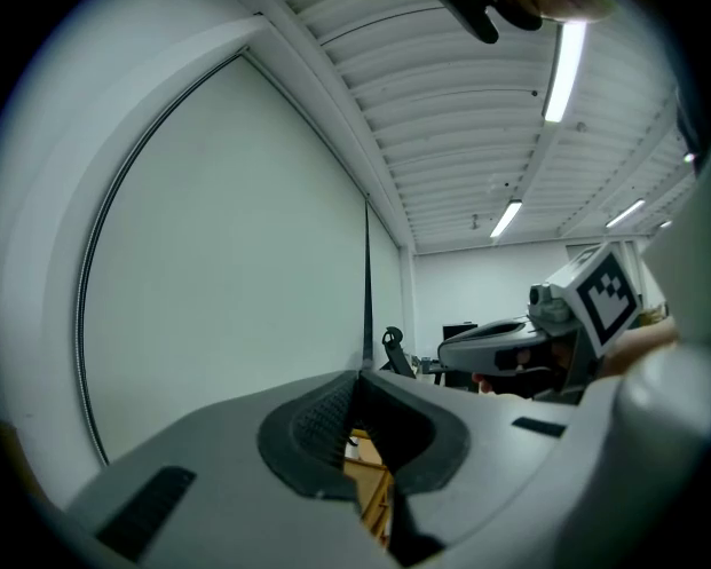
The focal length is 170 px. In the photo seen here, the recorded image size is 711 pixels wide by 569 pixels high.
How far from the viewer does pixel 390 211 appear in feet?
7.790

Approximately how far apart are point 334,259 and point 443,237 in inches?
142.88

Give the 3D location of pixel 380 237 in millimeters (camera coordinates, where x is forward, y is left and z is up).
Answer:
(2385, -358, 668)

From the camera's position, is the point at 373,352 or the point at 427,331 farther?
the point at 427,331

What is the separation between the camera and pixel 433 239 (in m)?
3.997

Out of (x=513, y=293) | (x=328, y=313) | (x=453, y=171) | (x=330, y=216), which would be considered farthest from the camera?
(x=513, y=293)

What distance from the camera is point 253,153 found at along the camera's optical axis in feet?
1.967

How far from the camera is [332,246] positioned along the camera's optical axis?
3.924 feet

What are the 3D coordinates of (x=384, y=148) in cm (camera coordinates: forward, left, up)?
(164.1, -32.7, 154.6)

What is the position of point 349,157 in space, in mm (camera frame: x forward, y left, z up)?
(1445, 53, 1232)

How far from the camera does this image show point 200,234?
1.378 ft

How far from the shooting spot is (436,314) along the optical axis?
3877 mm

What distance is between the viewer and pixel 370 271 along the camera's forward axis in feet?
6.013

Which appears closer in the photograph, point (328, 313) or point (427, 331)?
point (328, 313)

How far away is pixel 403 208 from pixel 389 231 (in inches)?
18.29

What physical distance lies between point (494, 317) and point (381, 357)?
10.589 feet

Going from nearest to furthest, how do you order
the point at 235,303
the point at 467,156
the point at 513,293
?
the point at 235,303 < the point at 467,156 < the point at 513,293

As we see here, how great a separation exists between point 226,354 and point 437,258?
4.634 m

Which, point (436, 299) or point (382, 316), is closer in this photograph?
point (382, 316)

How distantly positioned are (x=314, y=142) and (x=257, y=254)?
1049 mm

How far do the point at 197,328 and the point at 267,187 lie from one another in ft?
2.137

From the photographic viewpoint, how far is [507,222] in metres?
2.238

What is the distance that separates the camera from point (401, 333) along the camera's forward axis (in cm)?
160.0
